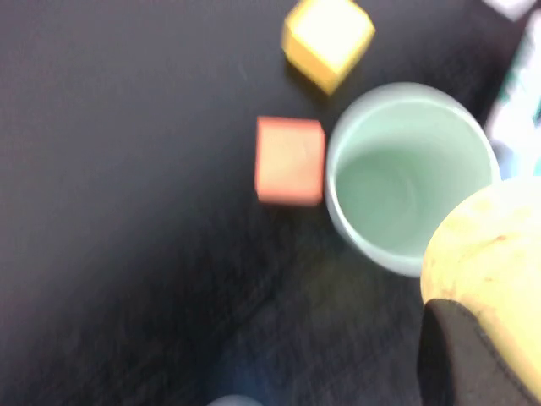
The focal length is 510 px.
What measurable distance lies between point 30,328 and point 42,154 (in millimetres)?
109

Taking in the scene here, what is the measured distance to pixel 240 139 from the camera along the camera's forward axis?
338 millimetres

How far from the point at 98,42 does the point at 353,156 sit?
18.7cm

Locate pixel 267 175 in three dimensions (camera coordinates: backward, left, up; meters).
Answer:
(-0.288, 0.003, 0.018)

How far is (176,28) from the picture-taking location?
0.350 m

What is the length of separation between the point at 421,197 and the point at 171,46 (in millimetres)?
192

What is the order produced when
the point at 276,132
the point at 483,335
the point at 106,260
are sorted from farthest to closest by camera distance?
1. the point at 106,260
2. the point at 276,132
3. the point at 483,335

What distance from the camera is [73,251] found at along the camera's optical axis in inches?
12.71

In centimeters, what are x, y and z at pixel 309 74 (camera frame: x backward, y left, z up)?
(-33.6, -2.4, 8.7)

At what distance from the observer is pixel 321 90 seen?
1.132 feet

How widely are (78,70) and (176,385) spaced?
213 mm

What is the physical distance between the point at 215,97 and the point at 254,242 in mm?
100

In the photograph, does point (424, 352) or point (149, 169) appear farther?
point (149, 169)

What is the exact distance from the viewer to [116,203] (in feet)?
1.079

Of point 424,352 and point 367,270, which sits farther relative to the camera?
point 367,270

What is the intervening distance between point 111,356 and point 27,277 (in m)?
0.071

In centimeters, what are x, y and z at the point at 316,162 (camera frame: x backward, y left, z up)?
(-29.0, -2.5, 2.5)

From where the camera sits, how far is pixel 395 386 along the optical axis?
315 millimetres

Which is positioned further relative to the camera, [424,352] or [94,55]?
[94,55]

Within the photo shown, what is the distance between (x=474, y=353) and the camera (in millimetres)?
87

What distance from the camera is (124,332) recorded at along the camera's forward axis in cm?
31.5

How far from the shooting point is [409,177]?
1.067ft

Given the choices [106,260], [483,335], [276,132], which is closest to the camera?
[483,335]
